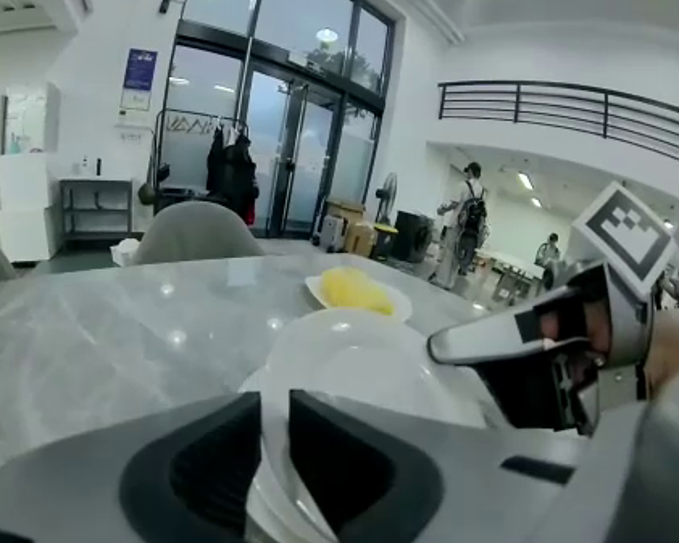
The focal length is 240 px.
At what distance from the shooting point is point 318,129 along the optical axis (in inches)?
139.51

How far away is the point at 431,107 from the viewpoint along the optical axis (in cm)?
460.0

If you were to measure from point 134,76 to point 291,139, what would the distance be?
2211mm

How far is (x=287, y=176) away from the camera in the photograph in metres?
3.465

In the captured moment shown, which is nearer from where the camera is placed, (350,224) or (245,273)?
(245,273)

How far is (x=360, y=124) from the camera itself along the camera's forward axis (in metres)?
4.062

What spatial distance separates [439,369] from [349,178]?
14.614ft

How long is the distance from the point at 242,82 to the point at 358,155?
7.728ft

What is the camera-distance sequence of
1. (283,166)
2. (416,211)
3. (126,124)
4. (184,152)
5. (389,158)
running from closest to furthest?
(126,124) → (184,152) → (283,166) → (389,158) → (416,211)

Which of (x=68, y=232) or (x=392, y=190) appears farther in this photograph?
(x=392, y=190)

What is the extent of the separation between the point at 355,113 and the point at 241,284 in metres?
4.555

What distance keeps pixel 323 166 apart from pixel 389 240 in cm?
161.6

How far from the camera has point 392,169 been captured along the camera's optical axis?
14.555ft

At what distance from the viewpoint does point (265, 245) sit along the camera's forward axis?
10.738 feet

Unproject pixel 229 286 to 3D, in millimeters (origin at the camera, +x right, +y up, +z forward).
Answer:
(-144, -19, 298)

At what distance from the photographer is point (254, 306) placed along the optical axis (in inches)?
10.60

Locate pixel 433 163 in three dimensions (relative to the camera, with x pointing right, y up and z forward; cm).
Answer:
(212.4, 233.2, 520.1)

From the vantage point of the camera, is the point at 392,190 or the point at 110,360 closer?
the point at 110,360

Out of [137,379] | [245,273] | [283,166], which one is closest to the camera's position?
[137,379]

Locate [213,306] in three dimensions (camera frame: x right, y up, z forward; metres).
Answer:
(-0.138, -0.040, 0.244)

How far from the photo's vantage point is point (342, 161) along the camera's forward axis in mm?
4056

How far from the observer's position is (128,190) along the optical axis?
1.741m

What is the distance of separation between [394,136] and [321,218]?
2104 millimetres
